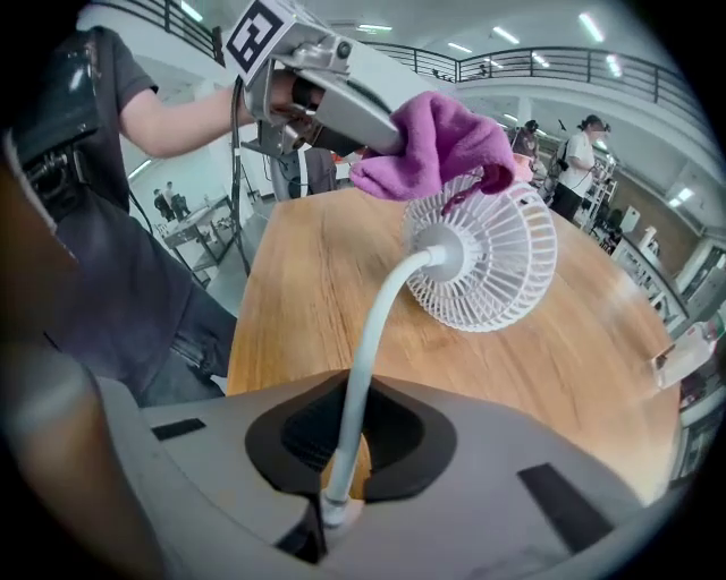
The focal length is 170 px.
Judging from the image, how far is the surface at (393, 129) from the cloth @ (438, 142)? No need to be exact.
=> Approx. 33 mm
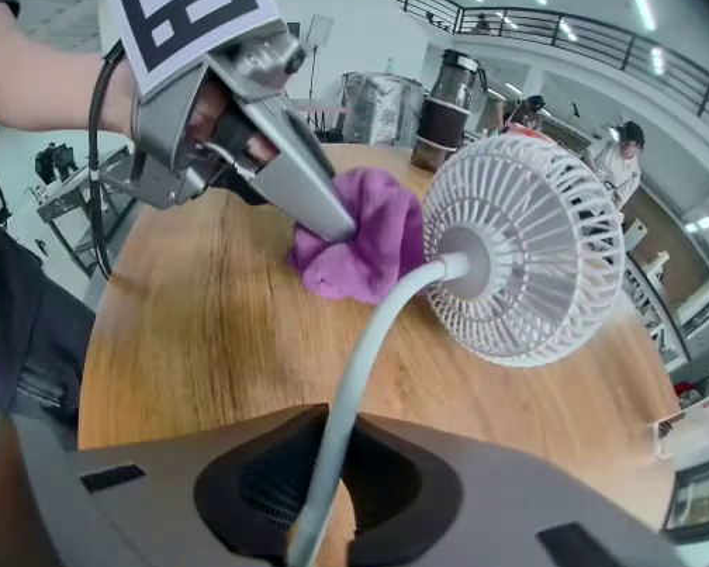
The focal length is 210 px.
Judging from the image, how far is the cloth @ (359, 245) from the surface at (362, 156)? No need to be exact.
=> Approx. 381 mm
